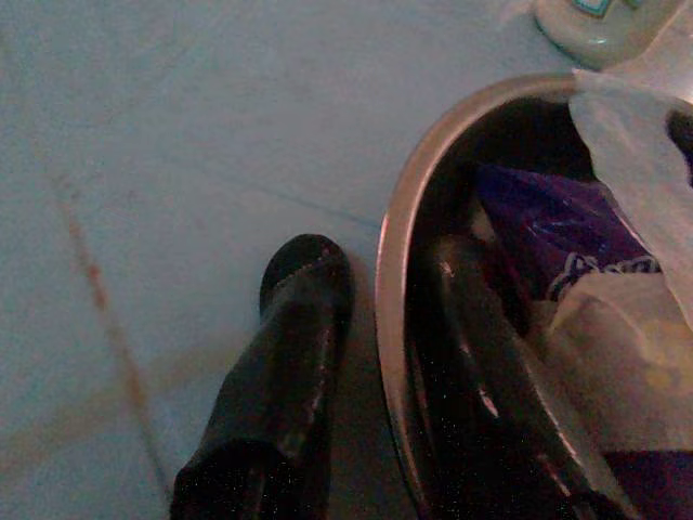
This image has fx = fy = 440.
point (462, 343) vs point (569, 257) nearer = point (462, 343)
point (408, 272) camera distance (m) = 0.079
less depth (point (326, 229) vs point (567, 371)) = point (567, 371)
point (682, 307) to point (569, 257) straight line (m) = 0.021
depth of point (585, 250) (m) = 0.093
